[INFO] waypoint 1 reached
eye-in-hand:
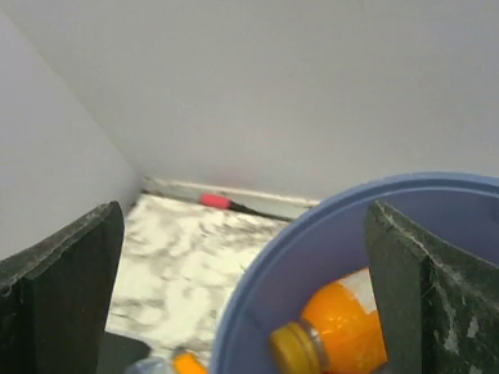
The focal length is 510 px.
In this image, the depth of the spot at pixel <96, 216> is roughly 13.3 centimetres.
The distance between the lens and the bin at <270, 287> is 35.3 centimetres.
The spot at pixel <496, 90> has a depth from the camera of 44.0 centimetres.
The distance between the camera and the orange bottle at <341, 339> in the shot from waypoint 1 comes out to 33.5 centimetres.
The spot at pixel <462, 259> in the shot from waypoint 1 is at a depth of 9.8 centimetres.
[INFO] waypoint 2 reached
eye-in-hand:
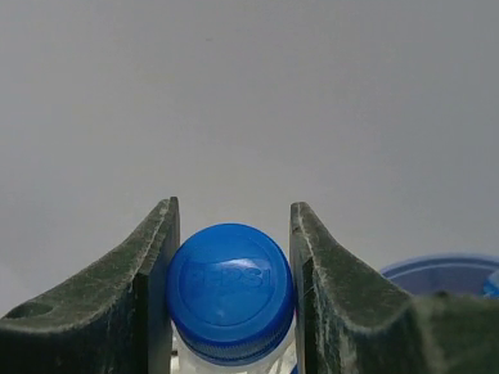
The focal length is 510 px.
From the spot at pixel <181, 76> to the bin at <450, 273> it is 35.6 centimetres.
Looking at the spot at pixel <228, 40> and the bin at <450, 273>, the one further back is the spot at pixel <228, 40>.
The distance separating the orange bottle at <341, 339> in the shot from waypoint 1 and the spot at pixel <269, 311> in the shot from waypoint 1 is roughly 5.2 centimetres.
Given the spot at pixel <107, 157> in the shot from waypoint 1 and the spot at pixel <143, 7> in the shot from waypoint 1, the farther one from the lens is the spot at pixel <107, 157> in the shot from waypoint 1.
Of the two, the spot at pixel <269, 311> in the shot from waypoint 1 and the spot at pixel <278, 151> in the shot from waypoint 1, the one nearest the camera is the spot at pixel <269, 311> in the shot from waypoint 1.
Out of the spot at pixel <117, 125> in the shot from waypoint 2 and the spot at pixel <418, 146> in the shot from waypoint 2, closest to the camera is the spot at pixel <418, 146> in the shot from waypoint 2.
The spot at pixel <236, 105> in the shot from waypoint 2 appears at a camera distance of 58.8 centimetres.
